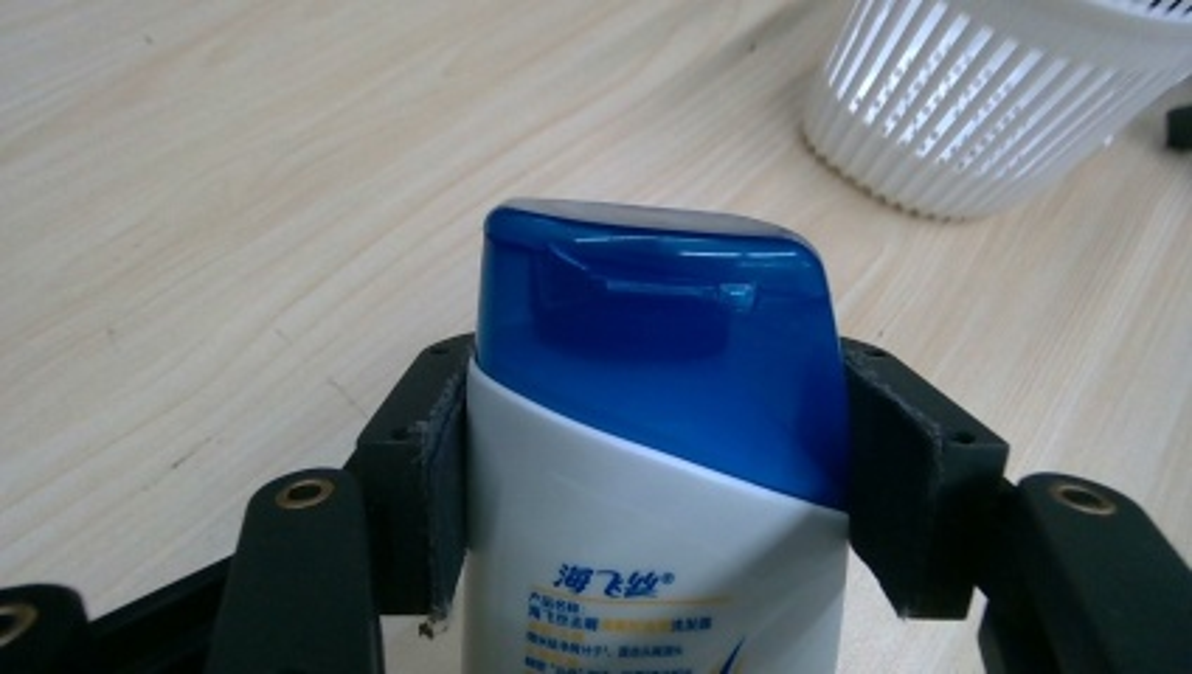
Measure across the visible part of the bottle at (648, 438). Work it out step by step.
Physical size ≈ 5.0 cm
Edge pixels: (470, 436), (846, 441)
Size in the image = √((846 − 470)² + (441 − 436)²) = 376 px
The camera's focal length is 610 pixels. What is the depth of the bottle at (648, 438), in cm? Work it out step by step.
Distance from the camera = focal length × physical size ÷ size in the image = 610 × 5.0 ÷ 376 = 8.1 cm
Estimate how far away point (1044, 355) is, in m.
0.239
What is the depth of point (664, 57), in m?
0.290
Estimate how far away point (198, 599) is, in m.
0.063
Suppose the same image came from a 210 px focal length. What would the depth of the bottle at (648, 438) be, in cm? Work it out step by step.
Distance from the camera = focal length × physical size ÷ size in the image = 210 × 5.0 ÷ 376 = 2.8 cm
